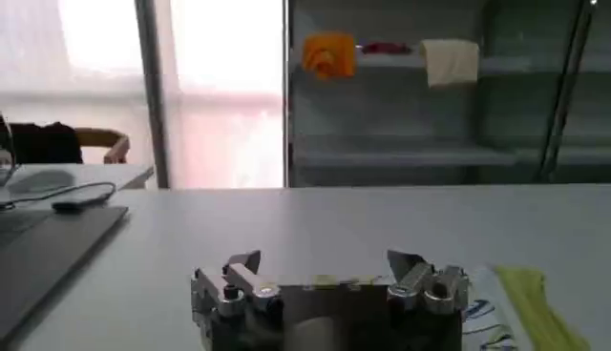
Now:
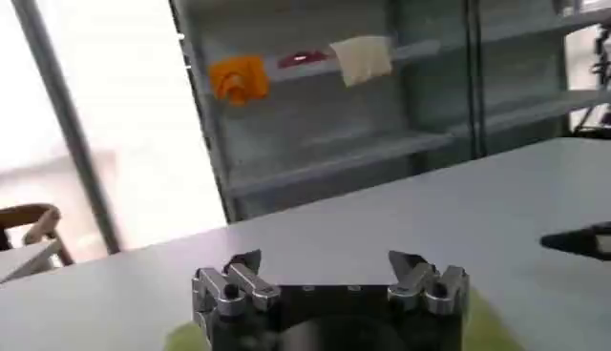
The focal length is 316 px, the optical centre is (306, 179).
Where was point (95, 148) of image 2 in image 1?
[169, 91]
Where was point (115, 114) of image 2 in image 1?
[194, 63]
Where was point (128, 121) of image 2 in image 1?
[204, 72]
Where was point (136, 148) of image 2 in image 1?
[204, 99]
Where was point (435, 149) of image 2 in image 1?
[493, 167]
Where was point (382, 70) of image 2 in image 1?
[467, 76]
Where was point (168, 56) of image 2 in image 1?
[255, 19]
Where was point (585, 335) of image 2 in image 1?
out of view
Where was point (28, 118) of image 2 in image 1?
[117, 50]
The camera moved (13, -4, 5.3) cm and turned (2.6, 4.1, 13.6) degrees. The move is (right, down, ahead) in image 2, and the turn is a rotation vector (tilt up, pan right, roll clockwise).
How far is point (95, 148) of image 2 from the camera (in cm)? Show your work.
Same point in image 1: (169, 91)
Lens distortion: small
Corrected for the turn = (169, 91) rotated by (-2.6, -4.1, -13.6) degrees = (127, 141)
Disparity in x = 127 - 95 = 32 px
Pixels from centre = 127 - 306 = -179 px
Depth = (focal length * move right - pixels from centre * move ahead) / disparity = (316 * 13 - (-179) * 5.3) / 32 = (4108 - (-948.7)) / 32 = 5056.7 / 32 = 158.0 cm
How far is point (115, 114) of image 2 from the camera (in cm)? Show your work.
Same point in image 1: (194, 63)
Lens distortion: small
Corrected for the turn = (194, 63) rotated by (-2.6, -4.1, -13.6) degrees = (147, 108)
Disparity in x = 147 - 115 = 32 px
Pixels from centre = 147 - 306 = -159 px
Depth = (focal length * move right - pixels from centre * move ahead) / disparity = (316 * 13 - (-159) * 5.3) / 32 = (4108 - (-842.7)) / 32 = 4950.7 / 32 = 154.7 cm
